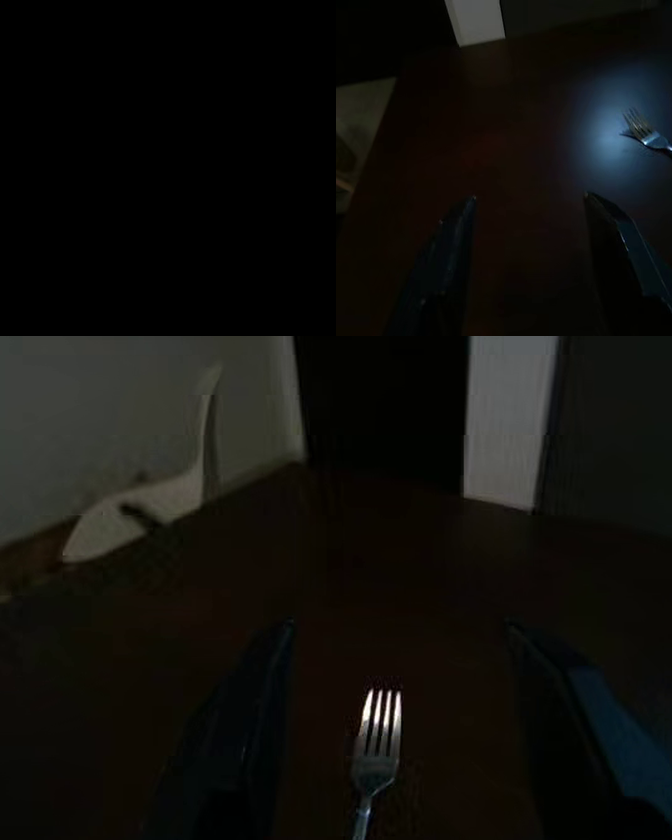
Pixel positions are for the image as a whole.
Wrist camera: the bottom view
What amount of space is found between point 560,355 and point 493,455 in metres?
0.179

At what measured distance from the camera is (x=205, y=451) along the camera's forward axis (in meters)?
1.065

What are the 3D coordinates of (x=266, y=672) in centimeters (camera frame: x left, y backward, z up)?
(1.2, -8.6, -1.4)

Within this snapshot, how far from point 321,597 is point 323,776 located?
152 millimetres

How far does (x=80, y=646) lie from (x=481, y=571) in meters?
0.292

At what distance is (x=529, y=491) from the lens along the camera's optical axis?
83.1cm

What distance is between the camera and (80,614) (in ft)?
1.243

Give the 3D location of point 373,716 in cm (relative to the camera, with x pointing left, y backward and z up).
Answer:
(-2.0, -27.0, -6.7)

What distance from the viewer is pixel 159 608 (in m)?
0.377

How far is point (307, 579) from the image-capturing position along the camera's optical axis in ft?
1.294

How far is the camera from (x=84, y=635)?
0.356 metres

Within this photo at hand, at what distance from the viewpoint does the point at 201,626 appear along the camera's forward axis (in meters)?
0.354

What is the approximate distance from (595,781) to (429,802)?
0.174 metres

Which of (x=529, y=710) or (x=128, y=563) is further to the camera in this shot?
(x=128, y=563)

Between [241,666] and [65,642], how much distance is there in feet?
1.024

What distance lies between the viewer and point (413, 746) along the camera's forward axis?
0.832ft

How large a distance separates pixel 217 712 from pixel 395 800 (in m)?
0.177

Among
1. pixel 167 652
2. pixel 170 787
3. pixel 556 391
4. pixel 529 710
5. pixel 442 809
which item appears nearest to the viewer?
pixel 170 787

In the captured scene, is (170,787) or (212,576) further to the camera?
(212,576)

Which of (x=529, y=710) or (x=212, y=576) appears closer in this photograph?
(x=529, y=710)

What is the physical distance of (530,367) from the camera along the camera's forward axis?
74.5 cm

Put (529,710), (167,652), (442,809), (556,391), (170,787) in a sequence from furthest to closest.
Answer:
1. (556,391)
2. (167,652)
3. (442,809)
4. (529,710)
5. (170,787)

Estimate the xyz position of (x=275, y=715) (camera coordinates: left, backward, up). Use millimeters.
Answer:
(10, -85, -21)
